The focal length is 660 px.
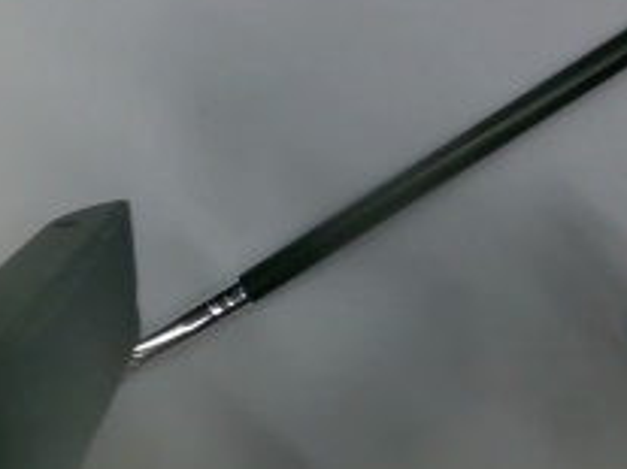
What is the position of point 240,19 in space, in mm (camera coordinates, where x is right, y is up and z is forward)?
(-13, 40, 119)

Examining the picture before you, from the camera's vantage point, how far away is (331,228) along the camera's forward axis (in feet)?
0.40

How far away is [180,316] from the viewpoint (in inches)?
5.11

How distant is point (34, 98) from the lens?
126mm

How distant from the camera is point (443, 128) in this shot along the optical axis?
4.64 inches

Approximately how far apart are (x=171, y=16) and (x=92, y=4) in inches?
0.61

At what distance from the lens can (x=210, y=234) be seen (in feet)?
0.41

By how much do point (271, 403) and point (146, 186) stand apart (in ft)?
0.16

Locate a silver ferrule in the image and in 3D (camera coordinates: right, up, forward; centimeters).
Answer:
(195, 322), at (-2.3, -1.7, 12.8)

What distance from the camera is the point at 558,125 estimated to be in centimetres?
11.6

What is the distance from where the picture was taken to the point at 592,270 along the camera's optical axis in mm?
119

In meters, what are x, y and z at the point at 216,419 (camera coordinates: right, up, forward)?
(-0.019, -0.036, 0.133)

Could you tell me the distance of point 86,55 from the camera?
123 millimetres

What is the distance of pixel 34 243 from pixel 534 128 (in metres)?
0.08

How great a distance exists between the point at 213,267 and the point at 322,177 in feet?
0.09
